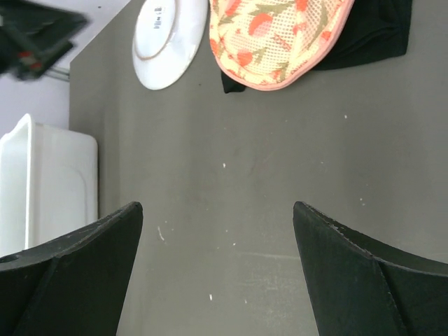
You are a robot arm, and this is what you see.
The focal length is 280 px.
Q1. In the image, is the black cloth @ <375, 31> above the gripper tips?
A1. yes

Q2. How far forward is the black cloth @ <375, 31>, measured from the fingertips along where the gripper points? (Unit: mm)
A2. 167 millimetres

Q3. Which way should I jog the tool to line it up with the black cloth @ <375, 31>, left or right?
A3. right

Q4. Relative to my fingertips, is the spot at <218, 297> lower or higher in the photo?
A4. lower

